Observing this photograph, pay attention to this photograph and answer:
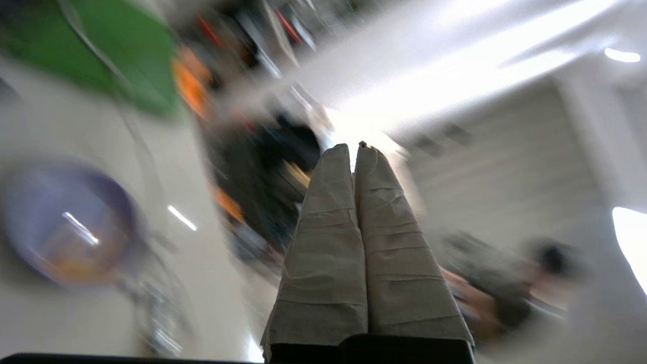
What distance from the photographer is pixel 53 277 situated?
1.692 feet

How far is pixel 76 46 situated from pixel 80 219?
334 mm

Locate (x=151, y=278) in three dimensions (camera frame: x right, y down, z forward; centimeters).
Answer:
(-31.2, 17.5, 66.3)

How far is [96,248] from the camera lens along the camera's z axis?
0.60m

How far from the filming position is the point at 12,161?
1.757 feet

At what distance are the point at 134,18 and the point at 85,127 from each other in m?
0.32

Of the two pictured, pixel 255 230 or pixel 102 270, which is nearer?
pixel 102 270

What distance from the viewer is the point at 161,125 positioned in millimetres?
824

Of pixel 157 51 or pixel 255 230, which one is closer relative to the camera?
pixel 157 51

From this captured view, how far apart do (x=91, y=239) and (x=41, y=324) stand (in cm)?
14.2

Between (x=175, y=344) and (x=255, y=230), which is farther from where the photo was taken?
(x=255, y=230)

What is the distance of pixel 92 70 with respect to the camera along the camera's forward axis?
0.69 metres

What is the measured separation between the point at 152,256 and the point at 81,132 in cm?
25.9

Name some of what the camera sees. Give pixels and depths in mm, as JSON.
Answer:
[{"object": "plate", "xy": [68, 223], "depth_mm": 572}]

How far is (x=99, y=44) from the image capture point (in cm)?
72.4

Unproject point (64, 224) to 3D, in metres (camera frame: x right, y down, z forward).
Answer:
(-0.404, 0.067, 0.564)

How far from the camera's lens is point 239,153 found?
1345mm

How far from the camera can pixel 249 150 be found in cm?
133.9
